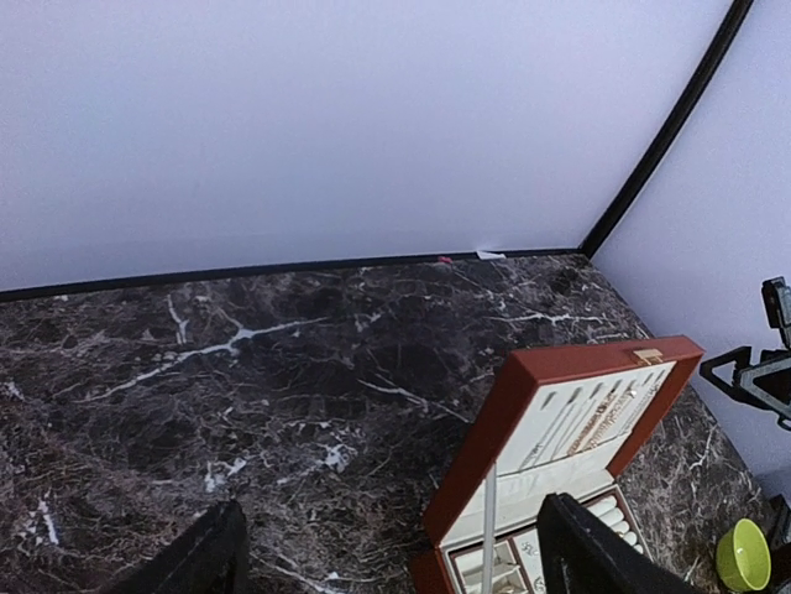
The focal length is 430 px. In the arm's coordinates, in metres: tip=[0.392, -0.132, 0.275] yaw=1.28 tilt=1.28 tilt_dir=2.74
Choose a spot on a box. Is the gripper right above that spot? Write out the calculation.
Box: pixel (570, 413)
Where the gripper would land: below the image
Gap right in the image ≈ 0.176 m
Gap up in the image ≈ 0.121 m
Image right, in the arm's axes = (cos(yaw), sin(yaw)) = (cos(1.28), sin(1.28)) = (0.287, 0.958)
Image up, in the arm's axes = (-sin(yaw), cos(yaw)) = (-0.958, 0.287)
Move = gap right × image right + gap up × image up = 0.176 × (0.287, 0.958) + 0.121 × (-0.958, 0.287) = (-0.065, 0.203) m
Target = tip + move = (0.392, -0.132) + (-0.065, 0.203) = (0.327, 0.071) m
Distance to move = √((-0.065)² + 0.203²) = 0.213 m
Lined up (within 0.02 m)? 0.213 ≥ 0.02, so no
